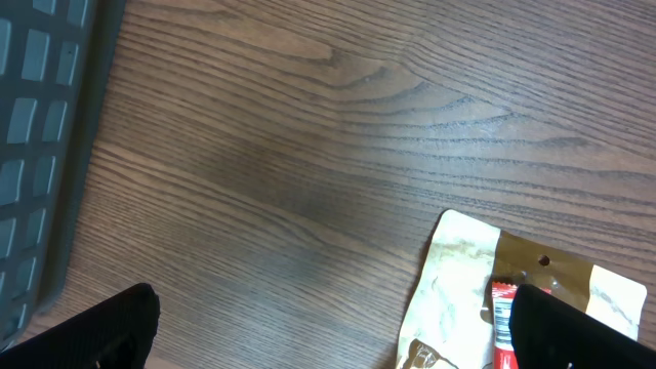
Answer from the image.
Checking: how far is the beige snack bag @ (x=452, y=297) from my camera right now (m)? Approx. 0.246 m.
What is the Euclidean distance between point (x=246, y=79) and the beige snack bag @ (x=452, y=297) (m)? Approx. 0.221 m.
Are the camera and point (x=618, y=71) less than 0.1 m apart? Write 1 for yes and 0 for no. 0
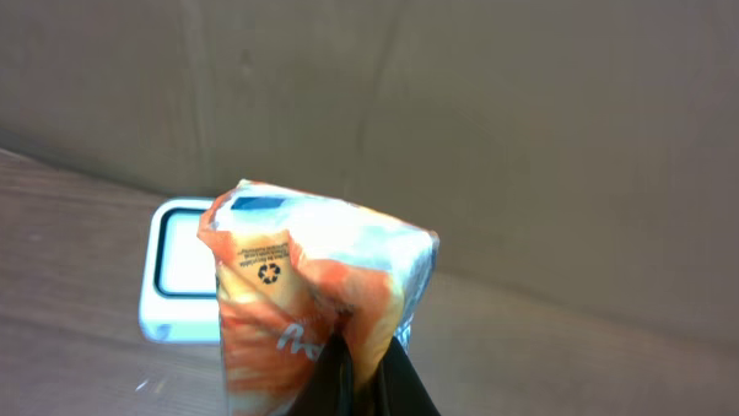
Checking: how far is point (x=456, y=411) from my camera right now (m)? Approx. 0.414 m.
What is the Euclidean distance between point (x=345, y=383) and point (x=641, y=312) (m)? Approx. 0.541 m.
Are the camera and point (x=641, y=312) less than 0.4 m apart? Write 1 for yes and 0 for no. 0
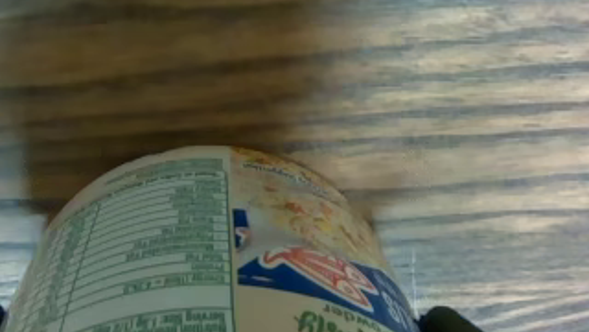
Checking: how far is point (x=492, y=249) from my camera right now (m)? Approx. 0.125 m.
What is the Euclidean distance between point (x=11, y=233) and the upright cup @ (x=208, y=277) (m)? Approx. 0.056 m.
Are the camera and point (x=170, y=201) less than 0.036 m apart? Write 1 for yes and 0 for no. 0
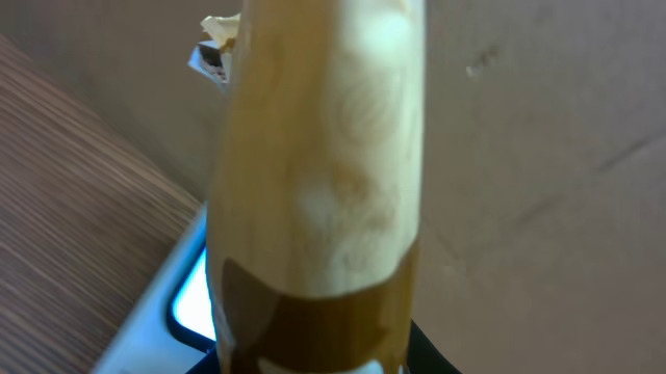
Checking: how far is point (x=25, y=81) from my camera right now (m)? Approx. 0.260 m.
What is the Euclidean distance between point (x=40, y=331) and point (x=515, y=249) (m)? Approx. 0.285 m.
Are the camera and point (x=468, y=214) less than 0.5 m apart? Write 1 for yes and 0 for no. 1
